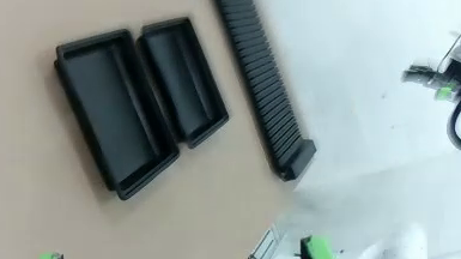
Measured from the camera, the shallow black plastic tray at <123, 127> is 55.6 centimetres away.
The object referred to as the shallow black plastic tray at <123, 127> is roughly 19.1 centimetres long.
